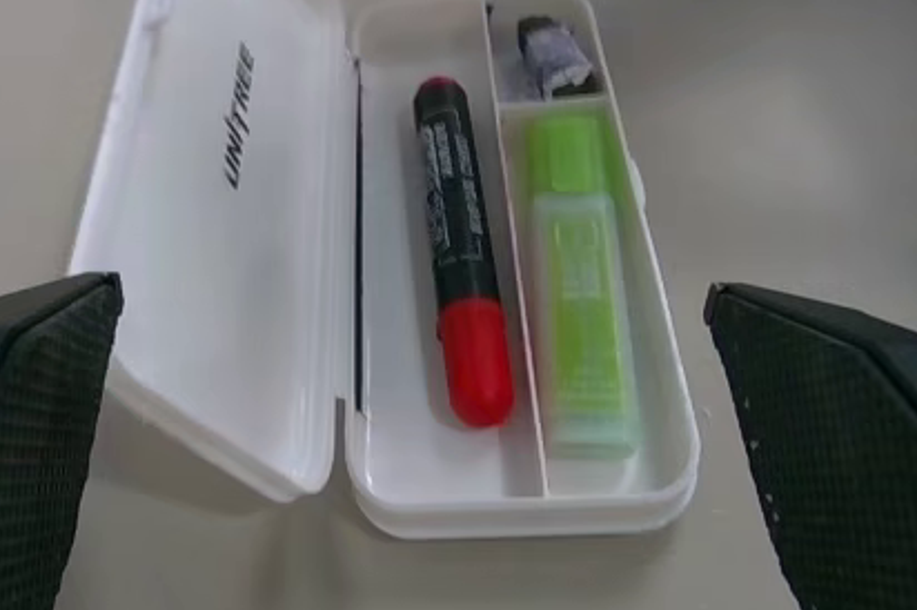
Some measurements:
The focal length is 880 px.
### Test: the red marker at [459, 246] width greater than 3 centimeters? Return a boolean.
false

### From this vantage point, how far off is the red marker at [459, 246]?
about 25.0 centimeters

